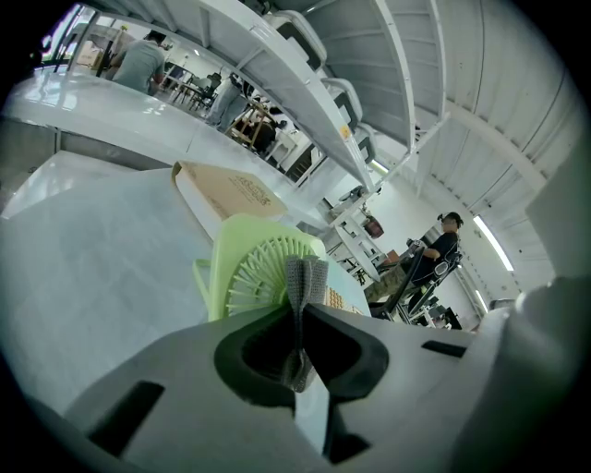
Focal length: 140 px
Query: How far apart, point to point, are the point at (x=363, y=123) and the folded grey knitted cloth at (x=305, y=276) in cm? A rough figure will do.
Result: 101cm
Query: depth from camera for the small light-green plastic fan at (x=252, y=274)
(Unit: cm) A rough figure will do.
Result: 9cm
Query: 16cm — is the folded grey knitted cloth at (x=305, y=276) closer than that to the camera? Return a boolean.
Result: True
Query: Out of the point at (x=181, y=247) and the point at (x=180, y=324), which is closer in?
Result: The point at (x=180, y=324)
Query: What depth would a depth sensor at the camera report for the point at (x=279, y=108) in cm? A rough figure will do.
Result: 74cm
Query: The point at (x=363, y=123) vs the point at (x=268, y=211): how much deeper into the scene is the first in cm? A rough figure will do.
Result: 40cm
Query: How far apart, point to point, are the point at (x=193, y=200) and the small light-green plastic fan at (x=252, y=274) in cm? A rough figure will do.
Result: 17cm
